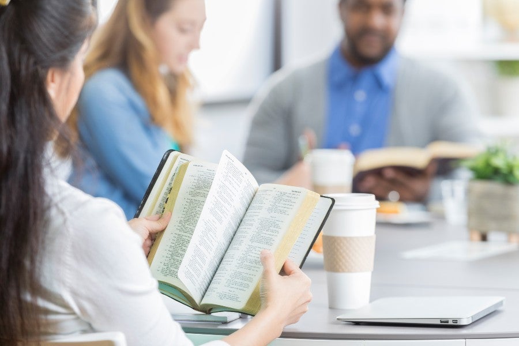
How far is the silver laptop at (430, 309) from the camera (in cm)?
215.7
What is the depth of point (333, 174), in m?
3.078
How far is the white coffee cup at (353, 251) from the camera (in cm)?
222.4
